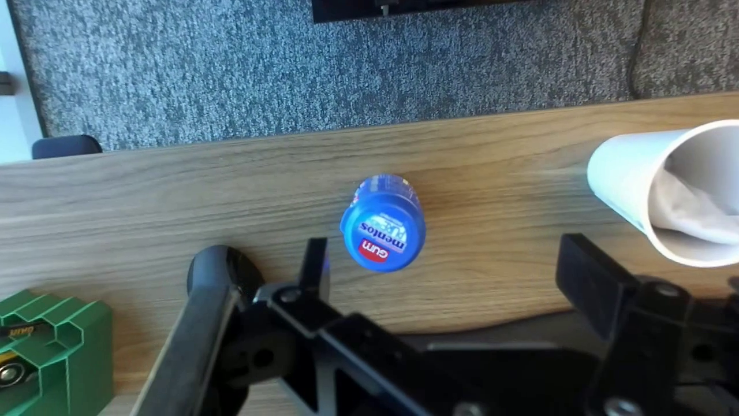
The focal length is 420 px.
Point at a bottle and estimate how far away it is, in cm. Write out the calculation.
Pixel: (383, 224)
Edges: (344, 236), (421, 211)
Apparent span = √((421 − 344)² + (236 − 211)²) = 81 px
True span ≈ 5.4 cm
Distance from the camera = focal length × true span ÷ apparent span = 420 × 5.4 ÷ 81 = 28.0 cm
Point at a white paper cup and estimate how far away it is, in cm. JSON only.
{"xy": [627, 159], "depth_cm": 28.6}
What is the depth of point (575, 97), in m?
1.032
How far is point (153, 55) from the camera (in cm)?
108.9
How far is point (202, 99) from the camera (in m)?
1.105
